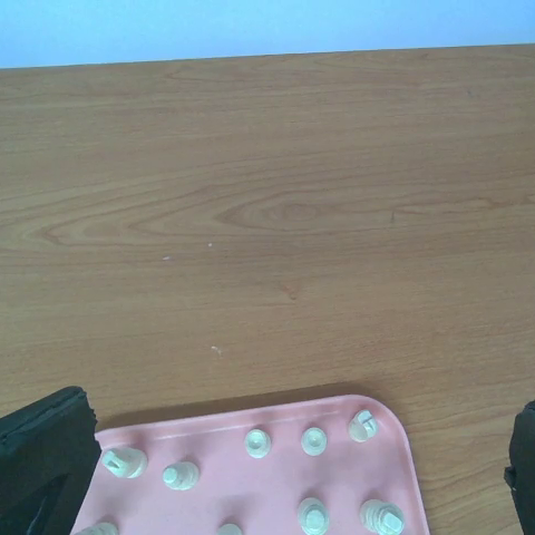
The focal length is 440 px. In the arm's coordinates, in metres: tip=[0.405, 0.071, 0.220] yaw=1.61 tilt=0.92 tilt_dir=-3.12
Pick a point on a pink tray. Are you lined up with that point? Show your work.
Pink tray: at (245, 490)
Going straight down, the gripper lands at: (299, 466)
Error right in the picture ≈ -0.034 m
Error up in the picture ≈ -0.015 m
Picture right, in the arm's axes = (cos(yaw), sin(yaw)) = (cos(1.61), sin(1.61)) = (-0.039, 0.999)
Picture up, in the arm's axes = (-sin(yaw), cos(yaw)) = (-0.999, -0.039)
Move = error right · picture right + error up · picture up = -0.034 · (-0.039, 0.999) + (-0.015) · (-0.999, -0.039) = (0.016, -0.033) m
Goal = tip + move = (0.405, 0.071) + (0.016, -0.033) = (0.421, 0.038) m
Distance to move = √(0.016² + (-0.033)²) = 0.037 m
Lined up (within 0.02 m)? 0.037 ≥ 0.02, so no
